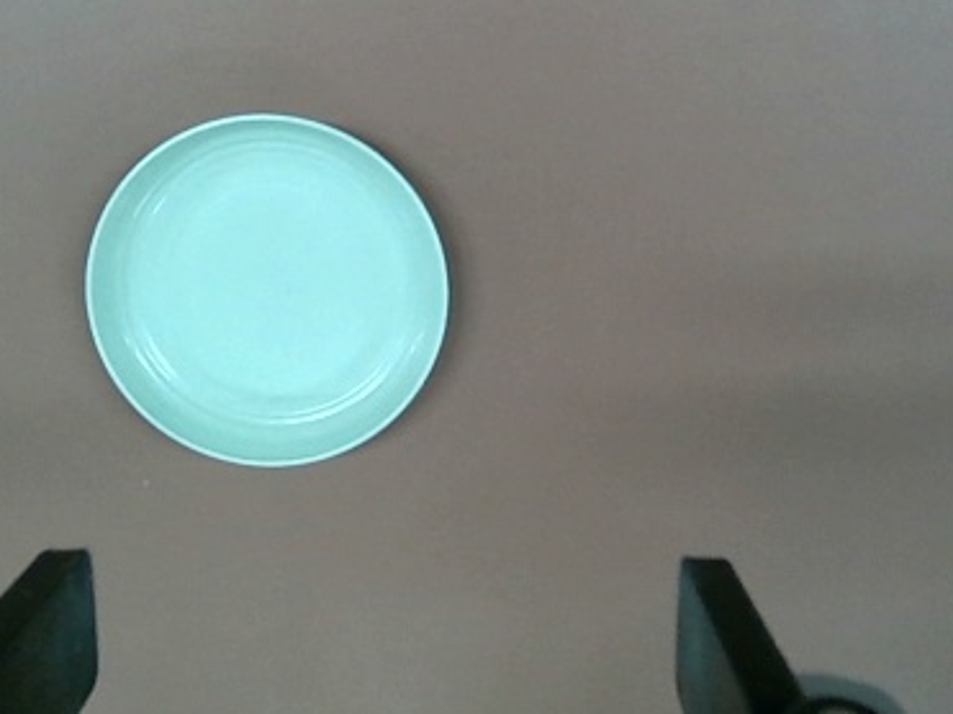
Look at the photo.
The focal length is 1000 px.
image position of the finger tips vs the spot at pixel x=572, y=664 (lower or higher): higher
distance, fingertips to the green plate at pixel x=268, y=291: 41.4 cm
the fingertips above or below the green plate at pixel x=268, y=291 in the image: below
